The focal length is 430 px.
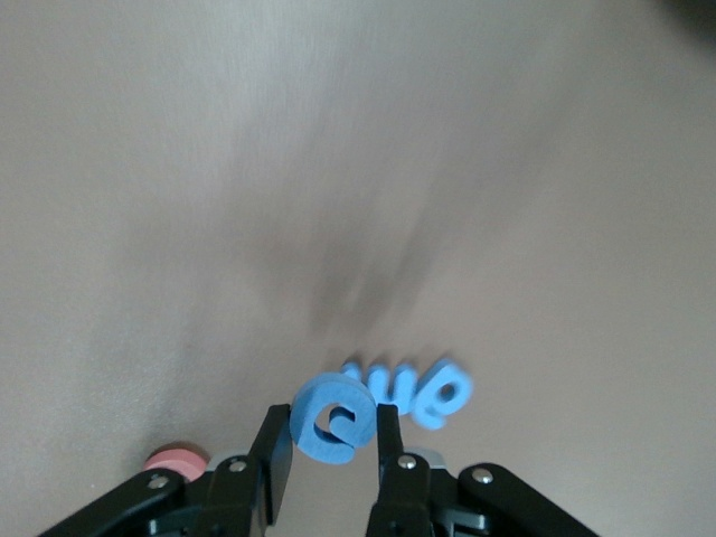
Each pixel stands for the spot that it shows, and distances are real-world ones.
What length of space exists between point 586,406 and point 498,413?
2.18 inches

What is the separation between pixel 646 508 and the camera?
27.4 centimetres

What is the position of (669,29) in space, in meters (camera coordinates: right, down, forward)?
(0.147, -0.115, 0.205)

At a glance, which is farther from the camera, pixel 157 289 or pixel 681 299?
pixel 681 299

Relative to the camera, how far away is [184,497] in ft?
0.36

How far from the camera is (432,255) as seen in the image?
208 millimetres

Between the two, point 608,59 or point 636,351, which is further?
point 636,351

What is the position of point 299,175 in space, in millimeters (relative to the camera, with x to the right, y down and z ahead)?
(-27, -41, 188)

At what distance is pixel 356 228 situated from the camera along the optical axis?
19.8 centimetres

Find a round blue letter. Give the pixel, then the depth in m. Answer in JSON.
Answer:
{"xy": [332, 420], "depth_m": 0.154}

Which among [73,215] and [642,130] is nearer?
[73,215]

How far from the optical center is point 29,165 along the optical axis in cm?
16.8

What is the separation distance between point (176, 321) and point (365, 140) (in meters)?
0.12

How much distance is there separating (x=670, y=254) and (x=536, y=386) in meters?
0.10

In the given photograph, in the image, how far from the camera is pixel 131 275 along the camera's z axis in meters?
0.18

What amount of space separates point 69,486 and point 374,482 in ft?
0.48

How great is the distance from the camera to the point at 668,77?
21.0 cm

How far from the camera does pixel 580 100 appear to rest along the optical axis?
8.04 inches
